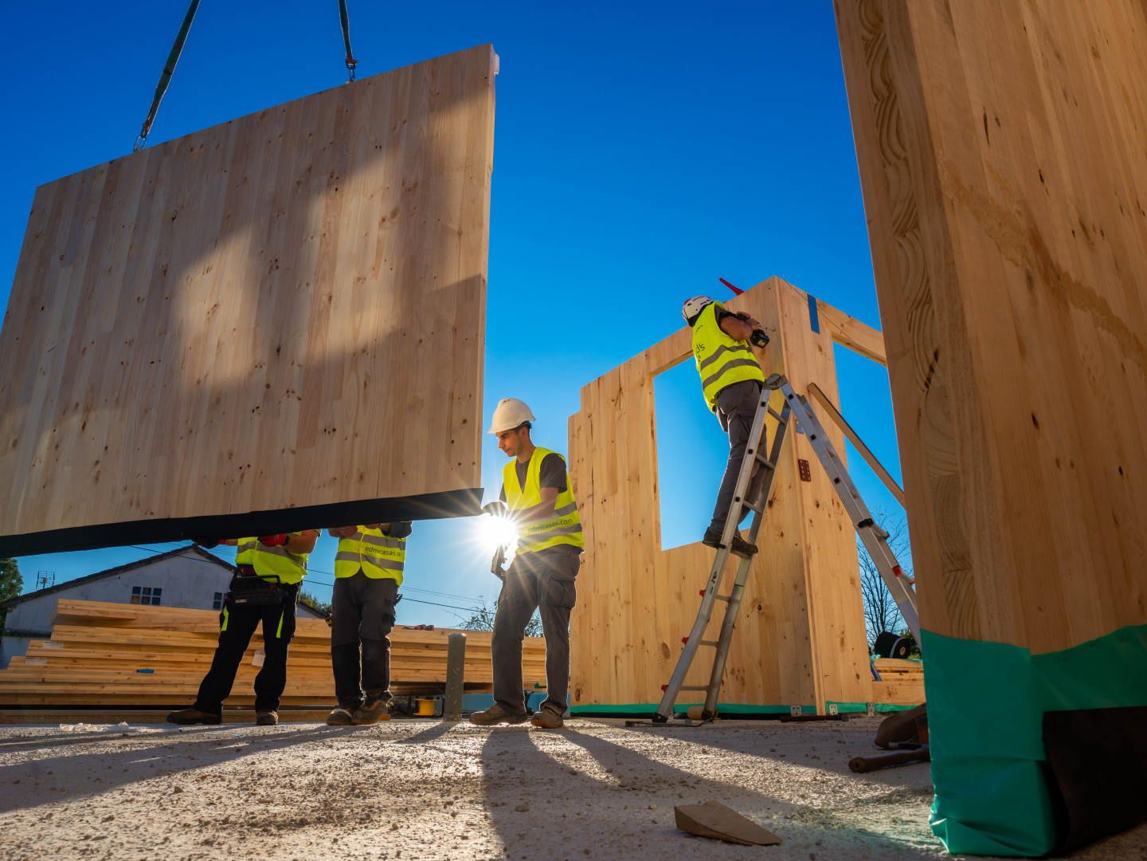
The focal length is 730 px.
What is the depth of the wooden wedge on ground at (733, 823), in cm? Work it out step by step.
Opposite edges: (674, 817), (779, 838)
Physical size ≈ 21.5 cm
Size in pixels = sqrt((779 - 674)^2 + (838 - 817)^2) = 107 px
Distance from the camera = focal length * physical size / size in pixels = 730 * 21.5 / 107 = 146.7 cm
